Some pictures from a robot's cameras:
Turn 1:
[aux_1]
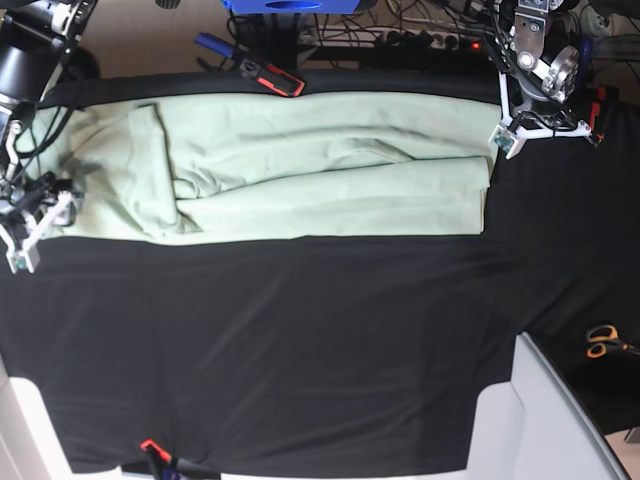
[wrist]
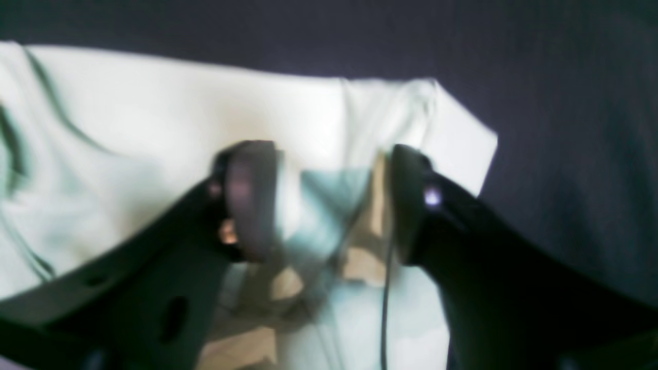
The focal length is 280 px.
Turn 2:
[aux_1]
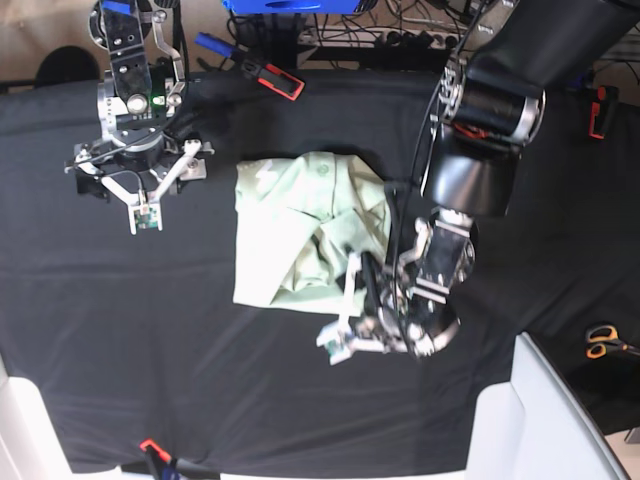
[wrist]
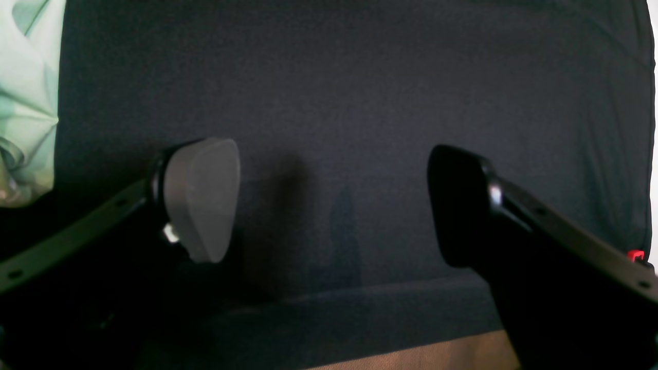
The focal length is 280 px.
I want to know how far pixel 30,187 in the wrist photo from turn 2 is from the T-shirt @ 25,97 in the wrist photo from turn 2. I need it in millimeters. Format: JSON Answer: {"result_mm": 42}
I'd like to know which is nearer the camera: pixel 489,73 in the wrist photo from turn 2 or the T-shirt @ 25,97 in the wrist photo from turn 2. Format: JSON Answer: {"result": "T-shirt @ 25,97 in the wrist photo from turn 2"}
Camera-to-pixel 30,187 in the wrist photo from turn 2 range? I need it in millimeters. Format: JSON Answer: {"result_mm": 133}
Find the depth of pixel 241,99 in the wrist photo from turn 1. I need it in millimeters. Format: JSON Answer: {"result_mm": 131}
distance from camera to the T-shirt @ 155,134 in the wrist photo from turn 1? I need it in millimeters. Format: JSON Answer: {"result_mm": 129}
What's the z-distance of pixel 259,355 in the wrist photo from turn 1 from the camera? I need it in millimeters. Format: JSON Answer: {"result_mm": 154}
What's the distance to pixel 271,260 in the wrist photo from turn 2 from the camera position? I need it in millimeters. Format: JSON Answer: {"result_mm": 180}
